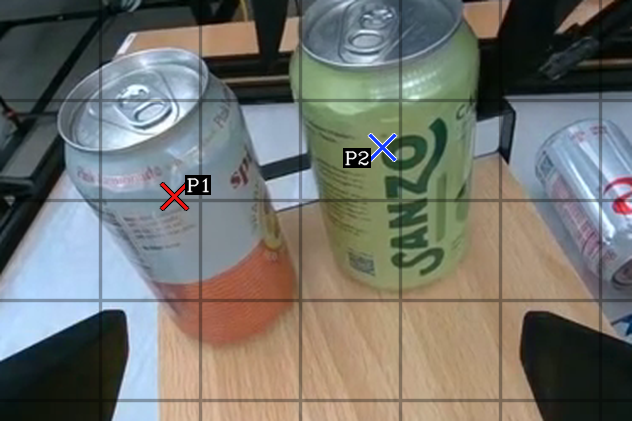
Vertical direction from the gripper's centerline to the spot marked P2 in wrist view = up
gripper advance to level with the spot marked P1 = 7.7 centimetres
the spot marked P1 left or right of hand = left
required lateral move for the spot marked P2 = right
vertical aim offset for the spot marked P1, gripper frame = up: 0.6 centimetres
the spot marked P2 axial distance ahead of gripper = 8.7 centimetres
